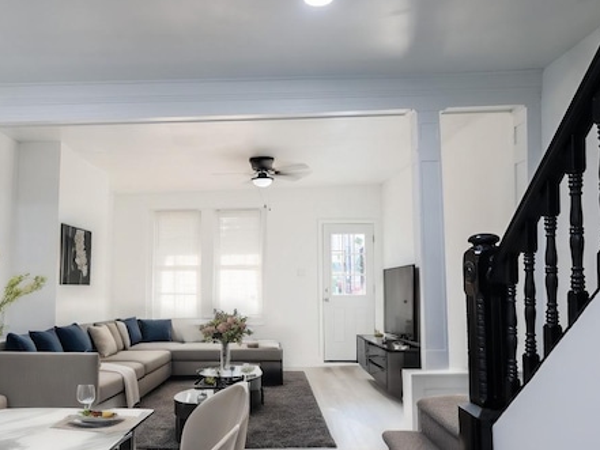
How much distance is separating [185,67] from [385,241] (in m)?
4.90

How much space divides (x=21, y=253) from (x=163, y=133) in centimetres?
199

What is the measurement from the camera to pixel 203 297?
307 inches

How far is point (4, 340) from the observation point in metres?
4.31

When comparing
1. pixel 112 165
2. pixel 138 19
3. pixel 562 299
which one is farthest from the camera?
pixel 112 165

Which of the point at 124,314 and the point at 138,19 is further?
the point at 124,314

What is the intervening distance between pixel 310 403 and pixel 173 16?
13.0ft

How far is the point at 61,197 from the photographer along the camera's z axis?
5442 mm

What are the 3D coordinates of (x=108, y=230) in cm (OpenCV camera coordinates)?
(-267, 8, 705)

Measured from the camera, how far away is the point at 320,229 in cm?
790

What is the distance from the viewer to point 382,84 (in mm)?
3776

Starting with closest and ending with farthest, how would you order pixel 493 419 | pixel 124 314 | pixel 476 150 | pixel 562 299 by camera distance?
pixel 493 419
pixel 562 299
pixel 476 150
pixel 124 314

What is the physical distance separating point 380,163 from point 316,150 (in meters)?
1.13

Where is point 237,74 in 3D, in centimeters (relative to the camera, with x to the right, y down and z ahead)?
(-44, -105, 365)

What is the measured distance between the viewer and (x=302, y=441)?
13.2 ft

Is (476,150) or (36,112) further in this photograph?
(476,150)

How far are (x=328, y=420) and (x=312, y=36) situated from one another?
334 cm

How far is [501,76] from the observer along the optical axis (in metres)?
3.79

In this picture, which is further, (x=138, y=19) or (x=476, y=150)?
(x=476, y=150)

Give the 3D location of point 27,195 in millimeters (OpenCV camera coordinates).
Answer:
(-2861, -312, 5313)

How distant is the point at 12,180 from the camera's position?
5228mm

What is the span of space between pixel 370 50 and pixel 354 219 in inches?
185

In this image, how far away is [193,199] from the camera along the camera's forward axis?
797cm
